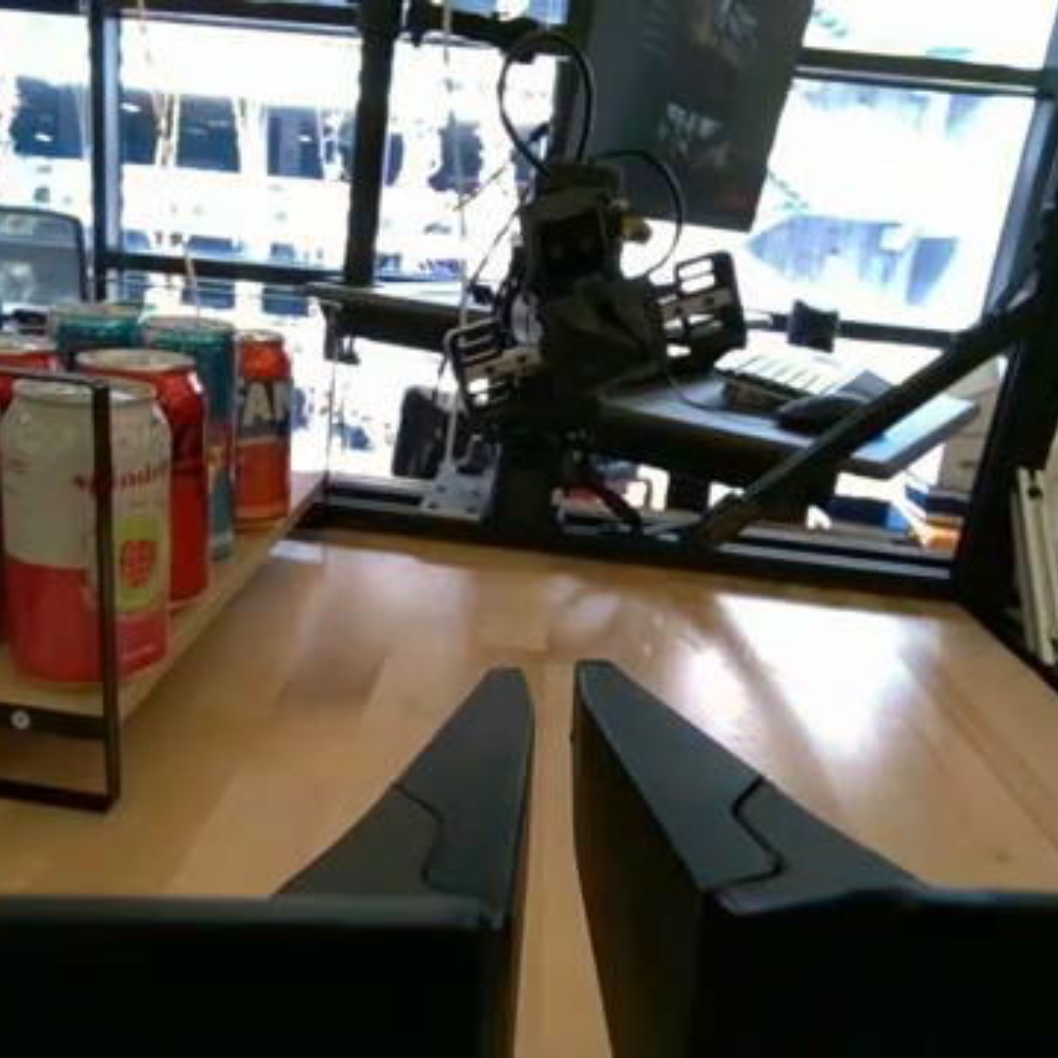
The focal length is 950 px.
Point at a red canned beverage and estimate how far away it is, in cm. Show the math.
Position in the image: (265, 398)
Endpoints: (262, 522), (266, 334)
Size in the image = √((266 − 262)² + (522 − 334)²) = 188 px
Physical size ≈ 11.8 cm
Depth = focal length × physical size / size in the image = 950 × 11.8 / 188 = 59.6 cm
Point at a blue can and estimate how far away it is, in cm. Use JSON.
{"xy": [192, 327], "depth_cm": 50.0}
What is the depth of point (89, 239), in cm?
318.1
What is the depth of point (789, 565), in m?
0.748
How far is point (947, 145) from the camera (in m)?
3.268
